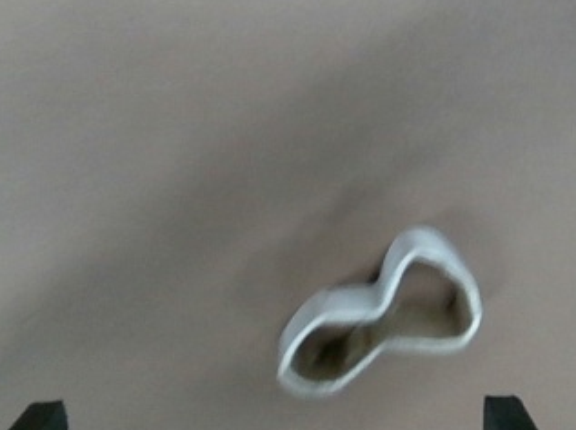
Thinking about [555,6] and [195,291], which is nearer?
[555,6]

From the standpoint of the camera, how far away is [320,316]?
0.714 feet

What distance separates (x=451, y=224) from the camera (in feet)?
0.712

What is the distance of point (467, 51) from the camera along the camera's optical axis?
0.199m

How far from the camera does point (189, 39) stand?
19.6cm

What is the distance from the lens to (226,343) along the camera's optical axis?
0.749 ft

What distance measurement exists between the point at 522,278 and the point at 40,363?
0.155 m

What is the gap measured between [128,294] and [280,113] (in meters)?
0.074

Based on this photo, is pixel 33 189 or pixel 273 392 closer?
pixel 33 189

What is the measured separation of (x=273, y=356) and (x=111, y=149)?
83mm

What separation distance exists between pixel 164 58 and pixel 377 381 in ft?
0.400

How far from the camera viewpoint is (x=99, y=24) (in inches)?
7.65

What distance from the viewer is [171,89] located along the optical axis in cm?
20.1

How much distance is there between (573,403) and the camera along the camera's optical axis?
237 mm

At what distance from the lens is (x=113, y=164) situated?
20.8 cm

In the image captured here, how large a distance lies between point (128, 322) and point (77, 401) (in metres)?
0.033

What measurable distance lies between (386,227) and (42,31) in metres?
0.115

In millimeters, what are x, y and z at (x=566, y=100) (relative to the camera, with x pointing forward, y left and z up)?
(204, -83, 34)

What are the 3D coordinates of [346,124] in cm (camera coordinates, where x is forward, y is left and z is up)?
(20.6, -1.7, 2.7)

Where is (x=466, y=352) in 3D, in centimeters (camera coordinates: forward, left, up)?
(23.0, -5.8, -4.5)
